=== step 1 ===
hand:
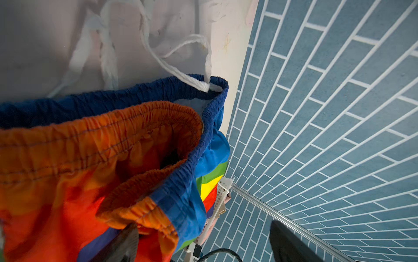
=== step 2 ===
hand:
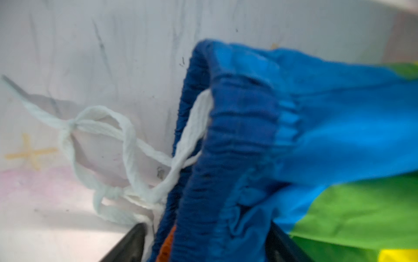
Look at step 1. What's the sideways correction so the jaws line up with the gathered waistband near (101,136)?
2.3 in left
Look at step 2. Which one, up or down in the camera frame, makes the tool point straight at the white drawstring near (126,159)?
Up
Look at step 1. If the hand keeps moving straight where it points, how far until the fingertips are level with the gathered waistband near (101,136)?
0.6 in
